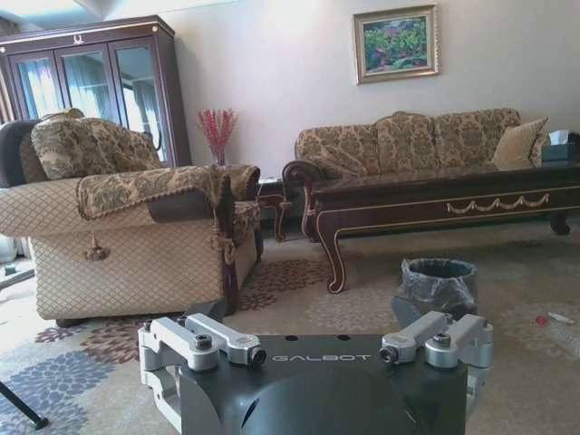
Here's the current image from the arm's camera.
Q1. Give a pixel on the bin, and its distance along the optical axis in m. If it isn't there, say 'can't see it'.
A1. (439,283), 1.03m

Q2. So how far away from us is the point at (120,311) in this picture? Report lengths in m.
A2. 1.56m.

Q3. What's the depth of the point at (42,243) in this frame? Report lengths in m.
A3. 1.53m.

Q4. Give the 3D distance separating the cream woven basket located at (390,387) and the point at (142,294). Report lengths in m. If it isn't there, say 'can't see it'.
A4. can't see it

